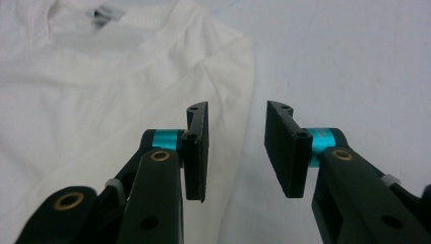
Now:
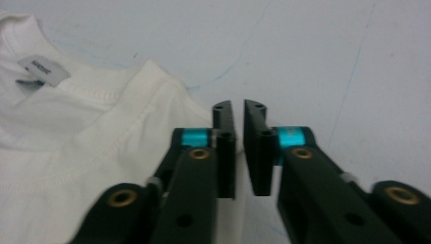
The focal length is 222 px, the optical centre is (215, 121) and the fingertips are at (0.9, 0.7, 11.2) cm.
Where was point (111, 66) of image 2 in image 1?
[155, 4]
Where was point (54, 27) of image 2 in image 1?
out of view
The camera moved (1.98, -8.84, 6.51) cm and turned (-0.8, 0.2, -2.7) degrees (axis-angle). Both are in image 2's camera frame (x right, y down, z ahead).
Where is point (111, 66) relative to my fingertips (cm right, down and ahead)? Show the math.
Same point in image 1: (155, 4)
Lens distortion: small
Corrected for the turn = (155, 4) rotated by (0.8, -0.2, 2.7) degrees = (159, -3)
Shift in y = -3 − 66 = -69 px
Pixels from centre = -3 − 121 = -124 px
Depth = (focal length × move down − pixels from centre × move ahead) ÷ shift = (222 × (-8.84) − (-124) × 6.51) ÷ (-69) = (-1962.48 − (-807.24)) ÷ (-69) = -1155.24 ÷ (-69) = 16.7 cm
Right of the camera = (x − centre x) × depth ÷ focal length = (111 − 215) × 16.7 ÷ 222 = -7.8 cm
Down from the camera = (y − centre y) × depth ÷ focal length = (66 − 121) × 16.7 ÷ 222 = -4.1 cm
Offset = (right, down, depth) − fingertips = (-7.8, -4.1, 16.7) − (0.9, 0.7, 11.2) = (-8.7, -4.8, 5.5) cm
Is that point where the fingertips would close? no
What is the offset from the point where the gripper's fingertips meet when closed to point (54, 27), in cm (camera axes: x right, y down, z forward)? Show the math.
Same point in image 1: out of view, so can't triangulate
Depth by eye ≈ 19.9 cm
Right of the camera ≈ -14.6 cm
Down from the camera ≈ -8.5 cm
Offset = (right, down, depth) − fingertips = (-14.6, -8.5, 19.9) − (0.9, 0.7, 11.2) = (-15.5, -9.2, 8.7) cm
Is that point where the fingertips would close? no
